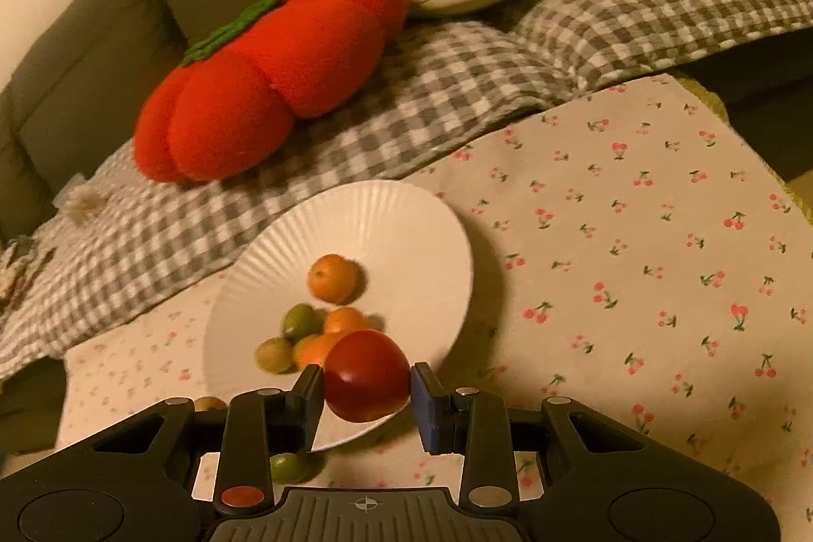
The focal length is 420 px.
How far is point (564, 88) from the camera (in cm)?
32.8
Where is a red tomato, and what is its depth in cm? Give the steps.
Pixel: (367, 376)
Edges: (360, 331), (373, 420)
Span in pixels = sqrt((373 - 360)^2 + (420 - 331)^2) = 90 px
Real span ≈ 3.1 cm
Distance = focal length * real span / span in pixels = 420 * 3.1 / 90 = 14.5 cm
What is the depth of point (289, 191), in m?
0.389
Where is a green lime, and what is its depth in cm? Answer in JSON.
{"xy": [291, 468], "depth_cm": 23.8}
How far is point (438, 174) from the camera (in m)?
0.338
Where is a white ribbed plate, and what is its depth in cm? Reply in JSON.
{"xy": [396, 221], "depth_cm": 30.4}
